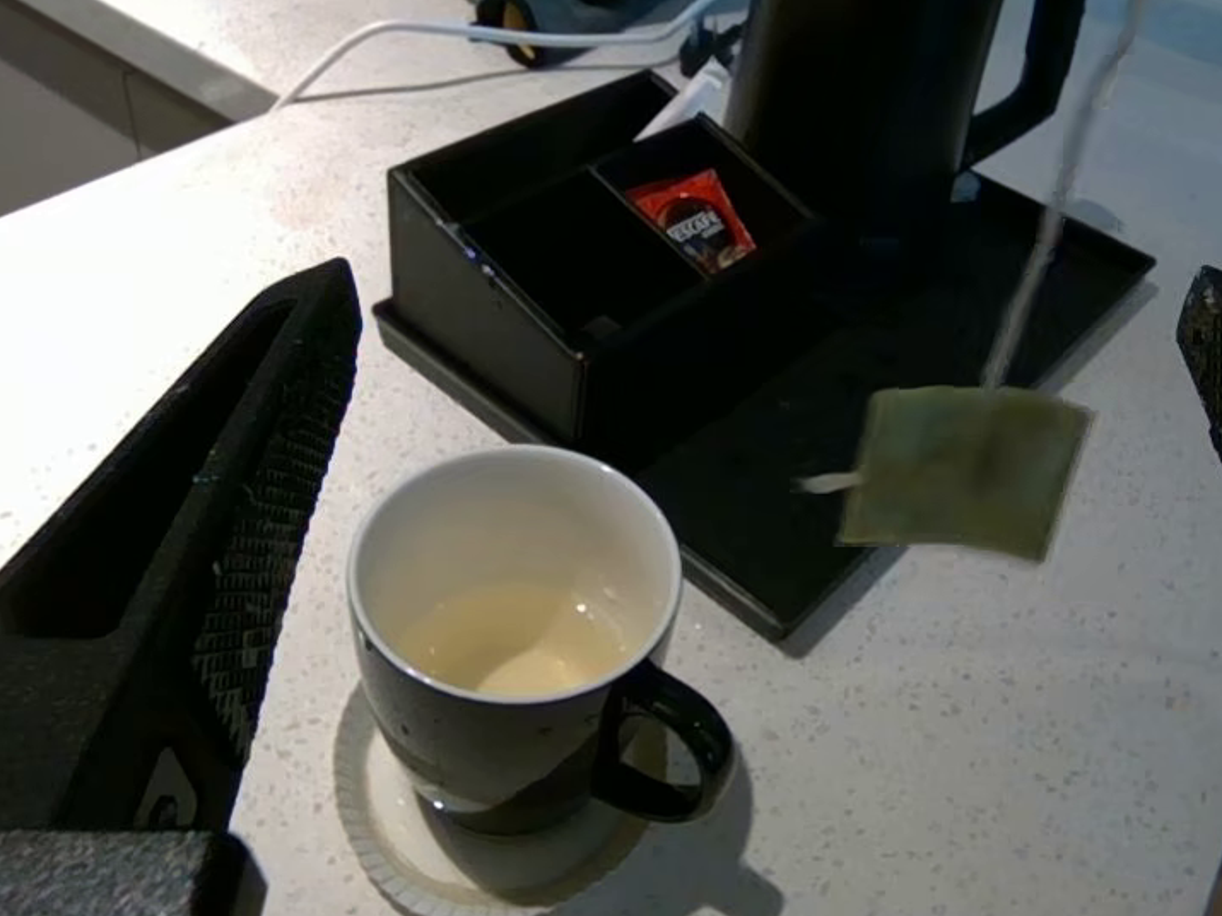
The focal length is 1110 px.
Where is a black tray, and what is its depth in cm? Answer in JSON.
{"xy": [768, 557], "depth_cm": 43.8}
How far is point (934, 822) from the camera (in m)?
0.368
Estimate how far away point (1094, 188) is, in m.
0.701
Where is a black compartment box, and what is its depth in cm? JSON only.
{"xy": [616, 339], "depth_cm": 43.5}
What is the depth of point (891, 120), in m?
0.520
